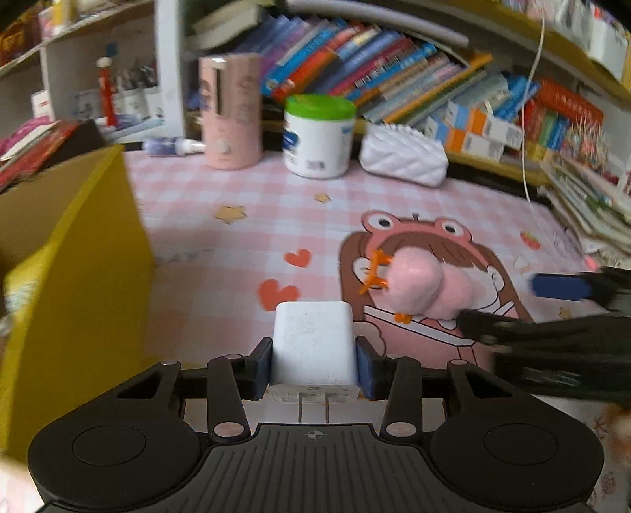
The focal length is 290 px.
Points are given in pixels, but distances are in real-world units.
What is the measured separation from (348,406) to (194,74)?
0.537 meters

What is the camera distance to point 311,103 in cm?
32.8

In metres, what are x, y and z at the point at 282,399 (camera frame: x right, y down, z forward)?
(-0.016, 0.062, 0.134)

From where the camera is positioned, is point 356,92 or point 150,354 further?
point 356,92

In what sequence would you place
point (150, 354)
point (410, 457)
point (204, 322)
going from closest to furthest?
point (410, 457), point (150, 354), point (204, 322)

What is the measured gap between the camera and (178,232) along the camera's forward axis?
0.283 m

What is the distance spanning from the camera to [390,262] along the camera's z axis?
218mm

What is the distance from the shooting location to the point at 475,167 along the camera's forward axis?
446 millimetres

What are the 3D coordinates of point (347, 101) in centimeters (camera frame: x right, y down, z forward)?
(4.2, -23.2, 35.0)

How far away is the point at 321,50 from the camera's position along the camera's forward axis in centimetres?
38.8

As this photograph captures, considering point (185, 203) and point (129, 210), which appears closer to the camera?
point (129, 210)

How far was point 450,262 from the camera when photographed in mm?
286

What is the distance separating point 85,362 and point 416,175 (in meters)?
0.411

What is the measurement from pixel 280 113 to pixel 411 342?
0.421 metres

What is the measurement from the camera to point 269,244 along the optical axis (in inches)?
11.00

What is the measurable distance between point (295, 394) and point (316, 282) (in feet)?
0.433

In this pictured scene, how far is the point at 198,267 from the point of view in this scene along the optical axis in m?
0.251

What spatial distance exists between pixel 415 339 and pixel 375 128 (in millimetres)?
311

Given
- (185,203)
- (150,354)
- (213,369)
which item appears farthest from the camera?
(185,203)

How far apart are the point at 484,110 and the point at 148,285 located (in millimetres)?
585

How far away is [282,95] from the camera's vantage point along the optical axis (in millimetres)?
441

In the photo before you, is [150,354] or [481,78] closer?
[150,354]

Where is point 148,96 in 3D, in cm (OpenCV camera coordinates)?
(-38.9, -40.8, 50.9)
